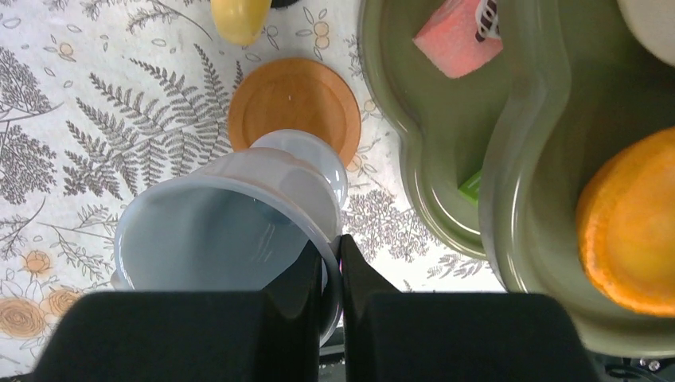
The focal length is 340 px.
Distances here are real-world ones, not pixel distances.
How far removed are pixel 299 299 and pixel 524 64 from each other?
0.093 m

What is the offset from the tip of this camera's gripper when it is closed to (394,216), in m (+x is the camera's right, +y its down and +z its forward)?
(0.045, -0.002, 0.114)

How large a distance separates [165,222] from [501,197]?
0.126 m

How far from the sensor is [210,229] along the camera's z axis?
15.9 cm

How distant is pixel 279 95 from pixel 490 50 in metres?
0.130

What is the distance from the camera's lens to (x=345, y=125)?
0.772 ft

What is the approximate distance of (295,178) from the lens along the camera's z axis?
13.4 cm

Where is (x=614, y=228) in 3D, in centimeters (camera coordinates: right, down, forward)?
(8.7, 1.1, 10.7)

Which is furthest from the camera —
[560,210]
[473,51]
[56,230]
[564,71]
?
[56,230]

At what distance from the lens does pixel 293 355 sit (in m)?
0.054

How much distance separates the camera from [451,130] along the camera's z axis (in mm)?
242

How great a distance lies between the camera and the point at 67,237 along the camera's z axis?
0.255 metres

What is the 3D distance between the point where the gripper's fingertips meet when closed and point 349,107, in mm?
113

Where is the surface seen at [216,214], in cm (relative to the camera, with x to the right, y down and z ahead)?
(-5.8, 0.9, 16.2)

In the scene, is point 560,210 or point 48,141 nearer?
point 560,210

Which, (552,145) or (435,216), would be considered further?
(435,216)

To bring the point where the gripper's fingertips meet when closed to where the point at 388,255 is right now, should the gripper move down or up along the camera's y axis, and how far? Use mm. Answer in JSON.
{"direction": "down", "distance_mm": 29}

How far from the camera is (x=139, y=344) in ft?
0.102

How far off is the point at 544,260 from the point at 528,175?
0.120ft

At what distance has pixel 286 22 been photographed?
0.717ft

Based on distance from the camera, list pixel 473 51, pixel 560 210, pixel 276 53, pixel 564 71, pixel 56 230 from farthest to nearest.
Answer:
pixel 56 230
pixel 276 53
pixel 473 51
pixel 560 210
pixel 564 71

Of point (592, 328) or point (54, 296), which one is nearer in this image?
point (592, 328)

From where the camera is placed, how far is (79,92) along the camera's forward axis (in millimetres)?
224

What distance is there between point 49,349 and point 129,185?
249mm

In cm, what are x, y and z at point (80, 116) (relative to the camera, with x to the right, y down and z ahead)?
(-17.5, -5.3, 22.9)

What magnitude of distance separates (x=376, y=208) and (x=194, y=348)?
0.234 metres

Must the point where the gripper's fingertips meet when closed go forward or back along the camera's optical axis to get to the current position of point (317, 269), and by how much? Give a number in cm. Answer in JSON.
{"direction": "back", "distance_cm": 4.9}
